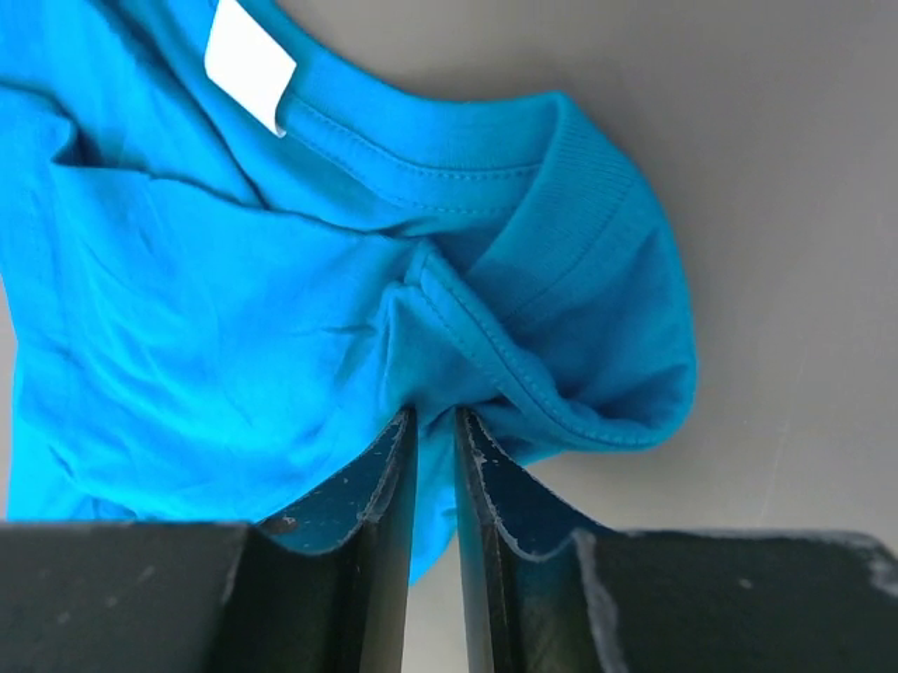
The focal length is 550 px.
The gap from the gripper tips to the collar is around 6 centimeters.
The gap from the gripper tips to the white neck label is around 10 centimeters.
